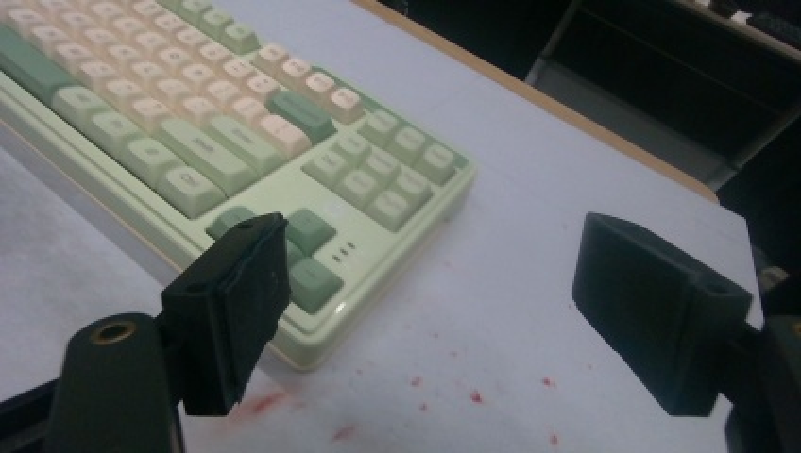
If I push the Ctrl key near <187, 189> from its left side, will it move toward the centre or away from the centre of the photo?
Toward the centre.
Ignoring the half of the frame that the Ctrl key near <187, 189> is in, which half remains to look at, right or left?
Right.
With x growing to the right, is centre_x minus the keyboard near <206, 133>'s x greater than zero?
Yes.
Moving the keyboard near <206, 133> away from the photo's centre by pushing: which side is the pusher on, right or left?
Right.
